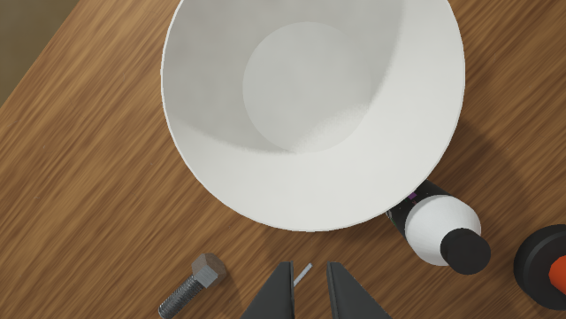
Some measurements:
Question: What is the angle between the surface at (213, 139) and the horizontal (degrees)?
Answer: 63

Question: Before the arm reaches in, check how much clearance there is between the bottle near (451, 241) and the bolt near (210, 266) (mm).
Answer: 181

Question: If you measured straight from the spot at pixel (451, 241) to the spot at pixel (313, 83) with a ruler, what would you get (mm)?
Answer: 190

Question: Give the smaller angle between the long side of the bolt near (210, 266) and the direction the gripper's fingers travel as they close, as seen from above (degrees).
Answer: 46

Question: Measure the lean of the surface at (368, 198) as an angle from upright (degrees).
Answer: 26

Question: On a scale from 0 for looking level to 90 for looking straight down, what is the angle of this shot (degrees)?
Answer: 79

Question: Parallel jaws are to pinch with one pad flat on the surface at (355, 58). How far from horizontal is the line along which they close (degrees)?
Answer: 90

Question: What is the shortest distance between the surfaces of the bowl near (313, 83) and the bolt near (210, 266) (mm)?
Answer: 111

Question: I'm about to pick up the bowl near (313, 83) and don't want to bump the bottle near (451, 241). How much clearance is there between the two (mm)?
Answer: 19

